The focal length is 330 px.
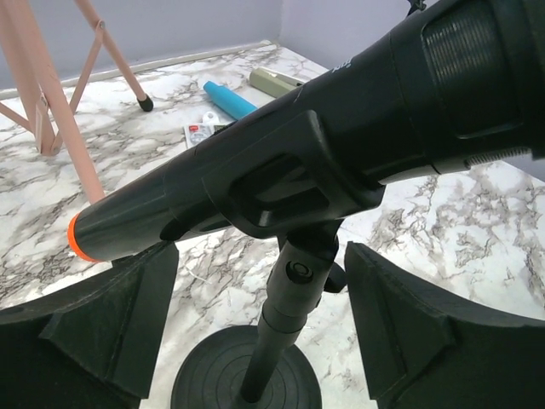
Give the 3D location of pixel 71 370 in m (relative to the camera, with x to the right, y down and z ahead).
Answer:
(-0.044, 0.035, 0.072)

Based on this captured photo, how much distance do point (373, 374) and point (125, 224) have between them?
113 mm

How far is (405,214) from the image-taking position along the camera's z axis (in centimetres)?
44.8

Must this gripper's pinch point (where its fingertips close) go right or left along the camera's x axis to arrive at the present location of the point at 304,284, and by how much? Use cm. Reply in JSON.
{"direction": "right", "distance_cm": 1.8}

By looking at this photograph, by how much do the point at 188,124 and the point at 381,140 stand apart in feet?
1.503

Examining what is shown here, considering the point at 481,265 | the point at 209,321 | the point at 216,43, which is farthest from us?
the point at 216,43

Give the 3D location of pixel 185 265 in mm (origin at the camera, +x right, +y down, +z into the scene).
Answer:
(-89, 56, 328)

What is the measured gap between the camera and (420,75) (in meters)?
0.070

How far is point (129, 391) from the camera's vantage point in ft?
0.328

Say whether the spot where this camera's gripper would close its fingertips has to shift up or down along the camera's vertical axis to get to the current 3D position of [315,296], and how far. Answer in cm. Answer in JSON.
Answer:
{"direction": "down", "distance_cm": 1.8}

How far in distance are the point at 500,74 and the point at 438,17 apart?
0.69 inches

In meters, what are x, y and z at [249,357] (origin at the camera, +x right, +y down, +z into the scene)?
(-0.020, 0.115, 0.258)

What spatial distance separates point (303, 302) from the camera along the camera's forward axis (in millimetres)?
140

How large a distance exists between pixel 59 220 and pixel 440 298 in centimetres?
36.6

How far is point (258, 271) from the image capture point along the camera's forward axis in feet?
1.113

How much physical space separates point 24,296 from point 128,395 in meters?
0.245

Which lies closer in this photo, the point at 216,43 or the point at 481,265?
the point at 481,265

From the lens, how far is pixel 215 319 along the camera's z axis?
295mm

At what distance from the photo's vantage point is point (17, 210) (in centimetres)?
33.6

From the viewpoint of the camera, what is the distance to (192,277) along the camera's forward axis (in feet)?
1.050

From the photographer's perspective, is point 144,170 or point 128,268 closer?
point 128,268

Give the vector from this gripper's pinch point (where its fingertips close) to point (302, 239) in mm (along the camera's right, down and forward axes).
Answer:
(17, -8, -29)

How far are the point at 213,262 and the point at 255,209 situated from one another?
0.803 ft

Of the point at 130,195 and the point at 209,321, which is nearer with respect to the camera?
the point at 130,195

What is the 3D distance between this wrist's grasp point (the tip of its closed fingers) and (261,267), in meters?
0.198

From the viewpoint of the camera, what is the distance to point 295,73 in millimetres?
714

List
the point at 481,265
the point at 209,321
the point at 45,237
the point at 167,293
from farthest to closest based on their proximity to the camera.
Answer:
the point at 481,265, the point at 45,237, the point at 209,321, the point at 167,293
